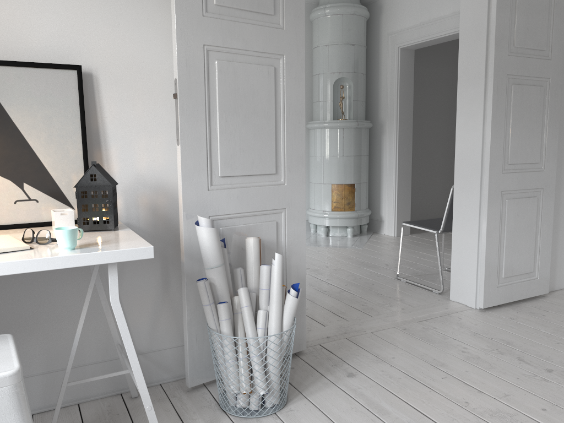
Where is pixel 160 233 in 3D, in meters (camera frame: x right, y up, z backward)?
(-0.54, -0.11, -2.16)

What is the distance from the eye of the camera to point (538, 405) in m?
2.01

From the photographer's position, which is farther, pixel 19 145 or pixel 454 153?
pixel 454 153

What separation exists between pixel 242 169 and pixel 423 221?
2.20 meters

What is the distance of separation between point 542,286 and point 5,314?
3242mm

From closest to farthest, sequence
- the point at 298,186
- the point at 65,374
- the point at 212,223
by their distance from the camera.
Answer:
1. the point at 65,374
2. the point at 212,223
3. the point at 298,186

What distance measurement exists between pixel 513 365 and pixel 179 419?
1595mm

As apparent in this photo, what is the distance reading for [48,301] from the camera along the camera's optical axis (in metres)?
1.98

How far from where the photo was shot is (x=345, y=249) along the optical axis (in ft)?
16.6

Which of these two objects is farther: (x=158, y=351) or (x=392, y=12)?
(x=392, y=12)

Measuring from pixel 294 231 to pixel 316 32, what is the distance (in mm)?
3810

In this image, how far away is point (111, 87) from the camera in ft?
6.57

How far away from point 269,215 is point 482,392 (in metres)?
1.22

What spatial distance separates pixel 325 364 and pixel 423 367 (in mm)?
473

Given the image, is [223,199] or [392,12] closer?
[223,199]

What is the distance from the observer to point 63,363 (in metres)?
2.03

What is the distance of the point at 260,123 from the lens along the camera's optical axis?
222cm

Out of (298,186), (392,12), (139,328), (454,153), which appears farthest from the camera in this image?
(454,153)

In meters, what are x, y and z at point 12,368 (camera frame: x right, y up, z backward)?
(-0.67, -0.40, -1.22)

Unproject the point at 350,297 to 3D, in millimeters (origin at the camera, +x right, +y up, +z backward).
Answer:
(484, -621, -3474)

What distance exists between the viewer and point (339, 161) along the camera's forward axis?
5517 millimetres

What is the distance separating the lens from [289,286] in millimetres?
2423

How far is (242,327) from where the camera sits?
2.03 meters
